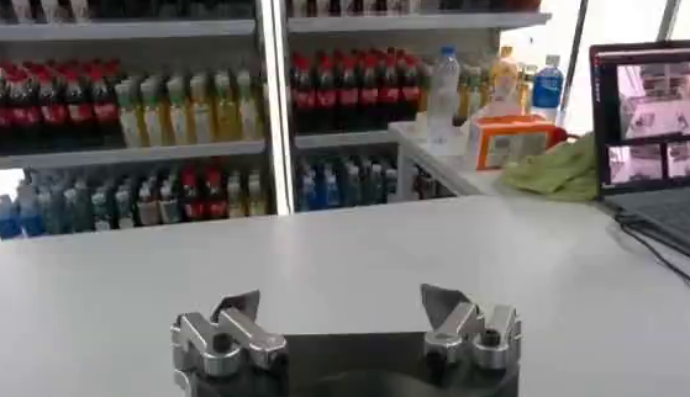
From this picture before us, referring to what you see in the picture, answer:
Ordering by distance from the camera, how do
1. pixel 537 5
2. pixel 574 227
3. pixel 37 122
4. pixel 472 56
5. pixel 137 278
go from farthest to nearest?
pixel 472 56 > pixel 537 5 > pixel 37 122 > pixel 574 227 > pixel 137 278

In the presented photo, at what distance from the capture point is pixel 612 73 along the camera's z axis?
66.4 cm

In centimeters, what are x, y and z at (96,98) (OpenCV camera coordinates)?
(-74.0, -29.9, 119.7)

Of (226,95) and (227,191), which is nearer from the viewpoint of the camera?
(226,95)

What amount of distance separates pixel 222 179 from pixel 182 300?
3.259ft

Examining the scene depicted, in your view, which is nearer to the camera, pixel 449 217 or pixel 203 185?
pixel 449 217

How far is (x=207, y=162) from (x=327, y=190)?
1.451 feet

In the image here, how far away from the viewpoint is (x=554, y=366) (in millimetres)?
347

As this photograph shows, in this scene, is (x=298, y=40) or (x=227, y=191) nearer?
(x=227, y=191)

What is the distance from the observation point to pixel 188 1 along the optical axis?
3.934 ft

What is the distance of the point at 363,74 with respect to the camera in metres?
1.340

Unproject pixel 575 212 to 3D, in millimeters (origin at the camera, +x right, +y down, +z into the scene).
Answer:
(356, 22, 637)

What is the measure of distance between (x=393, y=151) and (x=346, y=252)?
3.733ft

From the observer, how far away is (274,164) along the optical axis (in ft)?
4.156

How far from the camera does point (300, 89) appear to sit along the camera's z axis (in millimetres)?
1311

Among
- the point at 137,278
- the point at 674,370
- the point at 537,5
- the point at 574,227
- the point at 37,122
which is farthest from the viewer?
the point at 537,5

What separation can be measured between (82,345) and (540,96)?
0.966 metres

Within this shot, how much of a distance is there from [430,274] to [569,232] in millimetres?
239

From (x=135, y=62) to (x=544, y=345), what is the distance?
1593 mm

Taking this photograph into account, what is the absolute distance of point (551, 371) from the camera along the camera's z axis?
0.343 metres

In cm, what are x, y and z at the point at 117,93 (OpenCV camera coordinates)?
(-68.4, -31.7, 121.2)

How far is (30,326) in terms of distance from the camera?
1.286 ft

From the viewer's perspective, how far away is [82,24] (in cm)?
113.3
